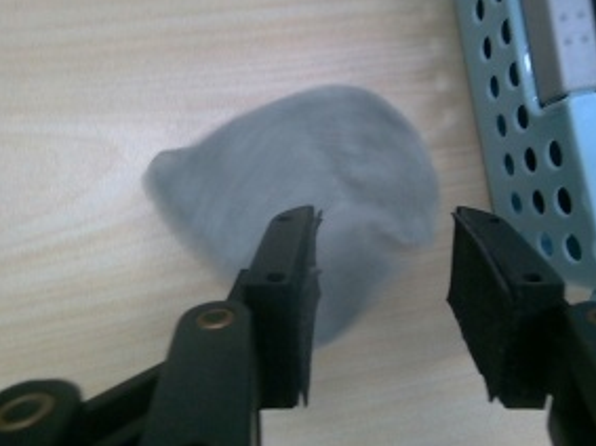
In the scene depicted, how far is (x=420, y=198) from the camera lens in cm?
18.6

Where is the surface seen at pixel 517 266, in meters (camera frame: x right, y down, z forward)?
(0.038, 0.007, 0.076)

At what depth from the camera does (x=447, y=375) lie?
0.189m

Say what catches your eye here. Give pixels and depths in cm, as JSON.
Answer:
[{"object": "blue basket", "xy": [527, 120], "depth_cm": 14.9}, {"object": "grey sock", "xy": [316, 173], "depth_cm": 17.8}]

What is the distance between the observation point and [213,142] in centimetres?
17.8

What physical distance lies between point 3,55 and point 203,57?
7.0cm

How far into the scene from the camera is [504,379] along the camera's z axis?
7.5cm

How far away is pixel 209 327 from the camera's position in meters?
0.069

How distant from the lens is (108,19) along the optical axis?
176mm

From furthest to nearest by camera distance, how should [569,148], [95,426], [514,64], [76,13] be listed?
1. [76,13]
2. [514,64]
3. [569,148]
4. [95,426]

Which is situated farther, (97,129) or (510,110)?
(97,129)

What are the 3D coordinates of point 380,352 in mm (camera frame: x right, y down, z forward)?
(34, 53, 186)

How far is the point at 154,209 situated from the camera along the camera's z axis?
0.178 m

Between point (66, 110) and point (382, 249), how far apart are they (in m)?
0.131

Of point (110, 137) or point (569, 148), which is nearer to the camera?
point (569, 148)

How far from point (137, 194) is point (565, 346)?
0.153 metres

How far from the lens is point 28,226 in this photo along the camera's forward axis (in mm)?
175
